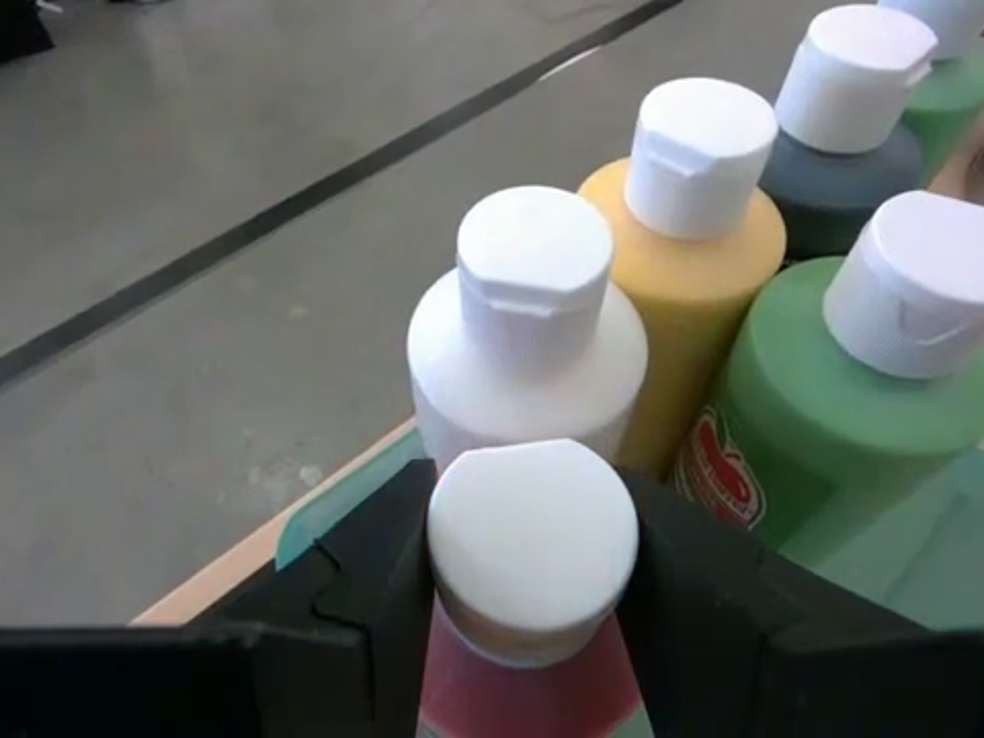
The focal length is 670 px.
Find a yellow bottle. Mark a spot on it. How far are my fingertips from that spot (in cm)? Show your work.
Where the fingertips would meet: at (520, 490), depth ≈ 11.0 cm
Yellow bottle: at (695, 224), depth ≈ 14.3 cm
Forward = object depth - fingertip depth = 14.3 - 11.0 = 3.3 cm
Right of the fingertips ≈ 4.1 cm
Down from the fingertips ≈ -5.1 cm
Total distance = √(forward² + right² + down²) = √(3.3² + 4.1² + (-5.1)²) = 7.3 cm
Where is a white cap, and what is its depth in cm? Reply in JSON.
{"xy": [948, 263], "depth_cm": 11.1}
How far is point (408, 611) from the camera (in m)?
0.079
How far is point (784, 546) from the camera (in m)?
0.170
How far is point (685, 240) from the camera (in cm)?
14.6
